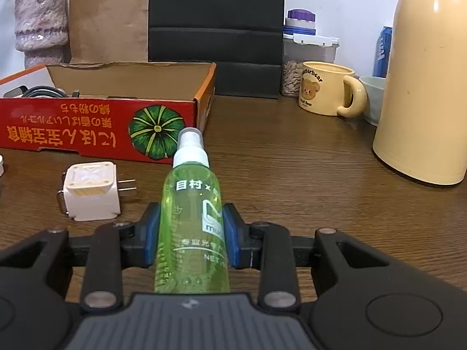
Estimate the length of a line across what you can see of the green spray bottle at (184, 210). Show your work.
Actual span ≈ 2.7 cm
Opposite edges: (160, 210), (222, 210)
Span in pixels = 222 - 160 = 62 px
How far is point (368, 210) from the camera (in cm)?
24.2
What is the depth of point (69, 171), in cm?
24.1
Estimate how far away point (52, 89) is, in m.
0.428
